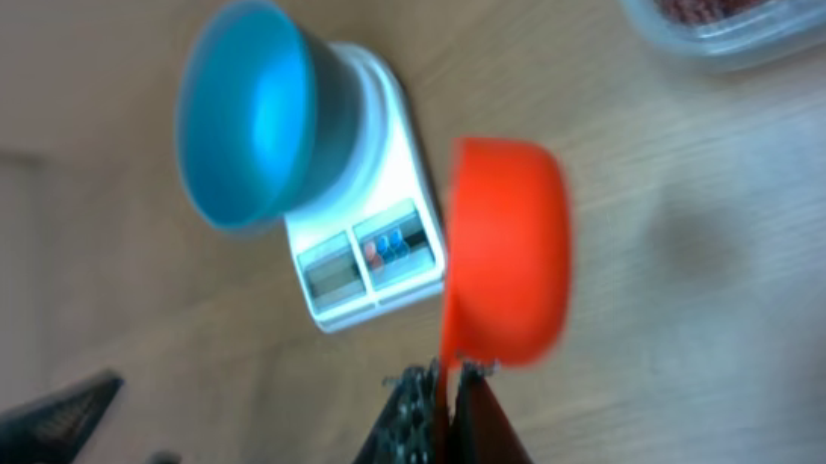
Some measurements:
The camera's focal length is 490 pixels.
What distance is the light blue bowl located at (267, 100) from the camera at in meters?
0.425

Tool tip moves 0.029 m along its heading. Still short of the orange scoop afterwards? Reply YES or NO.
NO

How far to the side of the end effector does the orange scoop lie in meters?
right by 0.014

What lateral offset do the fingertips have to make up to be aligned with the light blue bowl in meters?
left by 0.166

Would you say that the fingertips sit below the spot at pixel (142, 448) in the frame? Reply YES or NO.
NO

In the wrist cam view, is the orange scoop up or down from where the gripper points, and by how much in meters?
up by 0.022

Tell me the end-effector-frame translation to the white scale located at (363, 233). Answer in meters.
left by 0.074, then down by 0.103, then forward by 0.273

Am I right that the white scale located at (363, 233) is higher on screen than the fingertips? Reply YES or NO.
YES

